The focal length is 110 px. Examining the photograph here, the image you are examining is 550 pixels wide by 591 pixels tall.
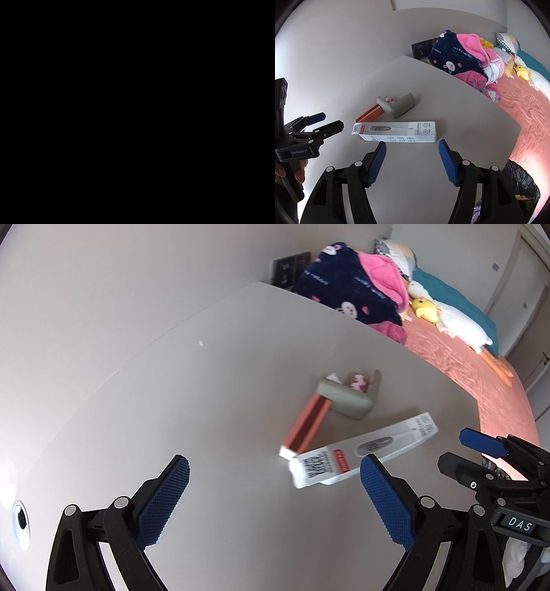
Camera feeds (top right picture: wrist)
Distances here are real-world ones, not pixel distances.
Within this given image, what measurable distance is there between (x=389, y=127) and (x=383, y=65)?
324mm

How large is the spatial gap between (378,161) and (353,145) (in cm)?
15.0

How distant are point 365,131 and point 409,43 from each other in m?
0.416

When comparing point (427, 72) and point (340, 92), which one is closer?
point (427, 72)

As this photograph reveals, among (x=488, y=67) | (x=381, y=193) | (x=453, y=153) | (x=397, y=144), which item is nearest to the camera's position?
(x=453, y=153)

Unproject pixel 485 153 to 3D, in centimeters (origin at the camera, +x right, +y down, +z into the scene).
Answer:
(12.9, 6.6, 14.5)

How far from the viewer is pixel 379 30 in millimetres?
282

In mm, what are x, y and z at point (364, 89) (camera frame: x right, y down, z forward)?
(-159, -86, 313)

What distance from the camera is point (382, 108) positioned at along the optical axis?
0.719ft

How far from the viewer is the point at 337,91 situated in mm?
336

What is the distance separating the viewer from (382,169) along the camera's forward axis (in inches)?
6.42

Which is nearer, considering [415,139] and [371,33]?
[415,139]

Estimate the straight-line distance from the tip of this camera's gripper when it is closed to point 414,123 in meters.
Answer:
0.053

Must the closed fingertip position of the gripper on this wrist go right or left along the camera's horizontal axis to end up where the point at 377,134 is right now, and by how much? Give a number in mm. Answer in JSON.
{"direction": "left", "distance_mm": 62}

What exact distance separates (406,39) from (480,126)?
1.418 ft

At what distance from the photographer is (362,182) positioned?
0.056 metres

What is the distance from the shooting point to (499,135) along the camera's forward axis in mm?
154

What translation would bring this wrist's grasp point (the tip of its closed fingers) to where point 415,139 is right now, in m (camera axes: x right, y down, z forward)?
(0.005, 0.002, 0.042)

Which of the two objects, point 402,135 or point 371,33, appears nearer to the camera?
point 402,135

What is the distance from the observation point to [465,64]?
33.7 cm

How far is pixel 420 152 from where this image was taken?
172 mm

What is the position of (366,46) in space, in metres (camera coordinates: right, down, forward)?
(-0.168, -0.257, 0.301)

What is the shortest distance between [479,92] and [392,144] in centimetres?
23.8

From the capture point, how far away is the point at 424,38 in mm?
409

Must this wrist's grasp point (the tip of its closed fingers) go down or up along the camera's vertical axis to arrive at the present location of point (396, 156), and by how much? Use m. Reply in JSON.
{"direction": "down", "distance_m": 0.033}

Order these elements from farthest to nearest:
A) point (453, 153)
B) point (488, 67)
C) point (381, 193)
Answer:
point (488, 67) > point (381, 193) > point (453, 153)

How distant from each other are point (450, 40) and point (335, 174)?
50.9 centimetres
